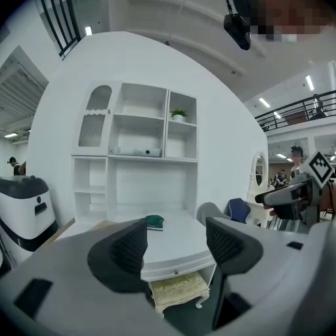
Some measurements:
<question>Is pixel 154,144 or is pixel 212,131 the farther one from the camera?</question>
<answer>pixel 212,131</answer>
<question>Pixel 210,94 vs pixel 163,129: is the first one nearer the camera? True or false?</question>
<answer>false</answer>
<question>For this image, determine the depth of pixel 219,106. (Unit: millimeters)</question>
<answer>1181 mm</answer>
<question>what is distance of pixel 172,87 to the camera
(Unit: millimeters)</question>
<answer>1020 mm</answer>
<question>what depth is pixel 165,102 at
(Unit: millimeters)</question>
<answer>754 mm</answer>
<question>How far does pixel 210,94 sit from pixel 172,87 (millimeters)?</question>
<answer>564 mm</answer>
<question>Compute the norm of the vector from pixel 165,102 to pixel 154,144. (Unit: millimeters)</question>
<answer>405 mm</answer>
